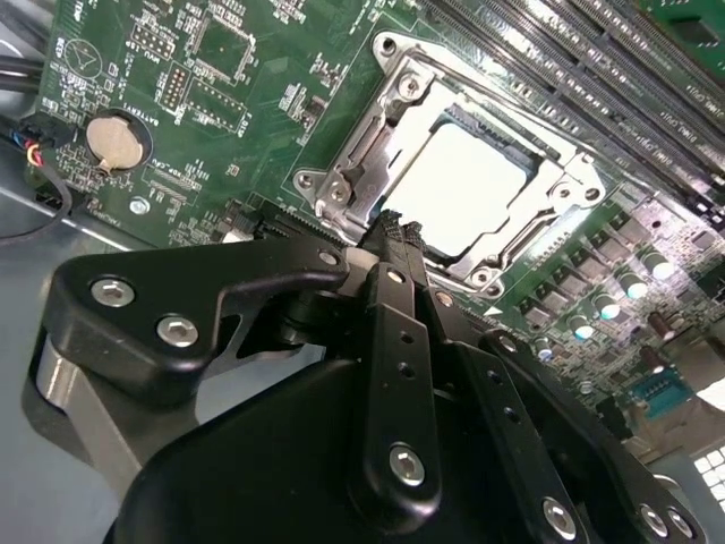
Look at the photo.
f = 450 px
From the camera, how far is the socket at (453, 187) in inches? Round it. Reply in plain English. Somewhere near 6 inches.
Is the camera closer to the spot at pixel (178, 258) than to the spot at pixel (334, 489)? No
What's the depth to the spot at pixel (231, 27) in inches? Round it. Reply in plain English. 6 inches, roughly.
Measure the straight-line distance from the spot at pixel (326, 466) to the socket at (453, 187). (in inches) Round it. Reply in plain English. 5 inches or so.
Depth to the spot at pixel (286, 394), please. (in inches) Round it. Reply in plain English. Close to 3 inches.
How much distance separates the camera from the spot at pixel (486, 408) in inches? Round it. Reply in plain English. That's 3 inches.
